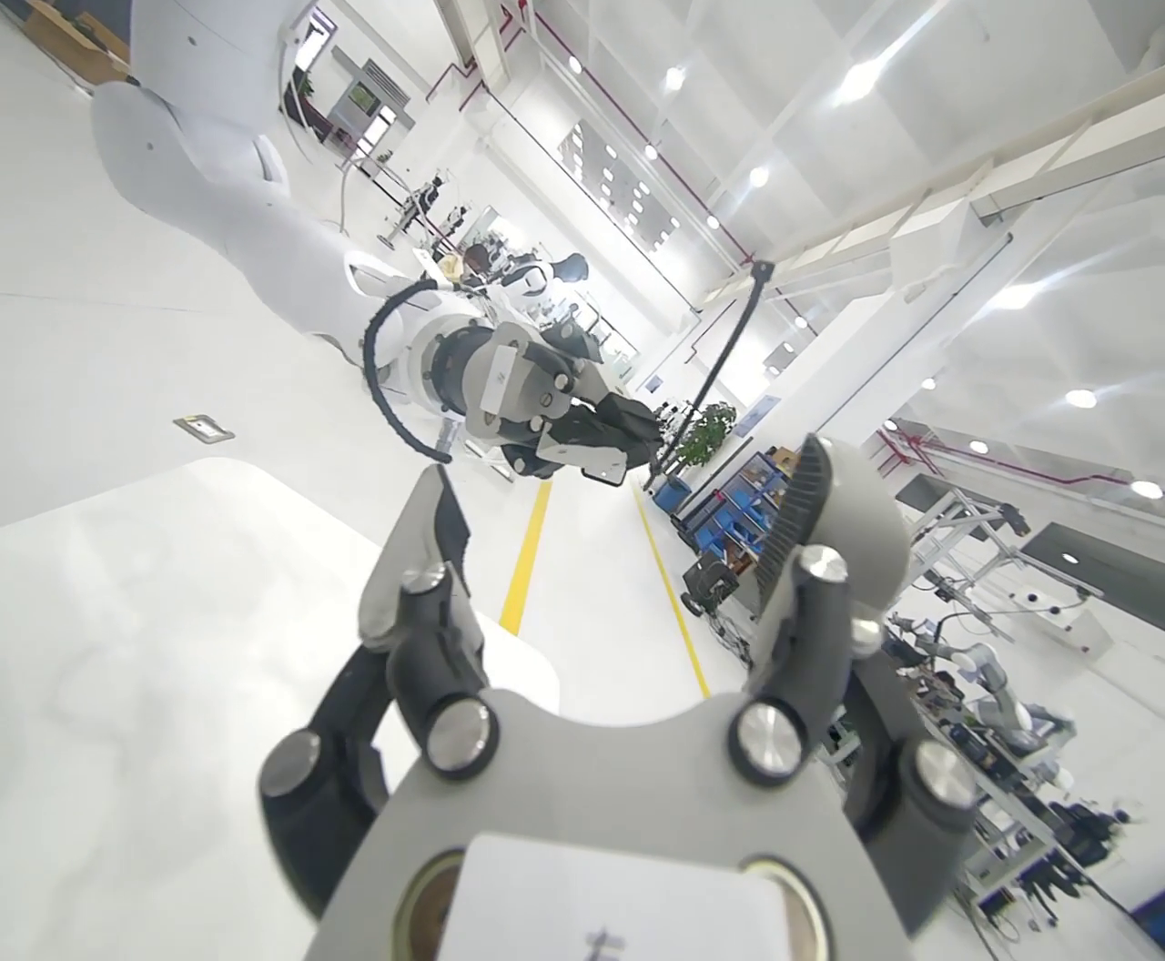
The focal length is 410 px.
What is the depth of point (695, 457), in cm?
626.7
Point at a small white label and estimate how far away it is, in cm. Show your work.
Location: (503, 355)
Opposite edges: (489, 413), (507, 346)
Apparent span = √((507 − 489)² + (413 − 346)²) = 69 px
Actual span ≈ 3.9 cm
Distance from the camera = focal length × actual span / apparent span = 410 × 3.9 / 69 = 23.2 cm
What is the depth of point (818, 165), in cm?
780.9
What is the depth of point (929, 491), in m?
10.137
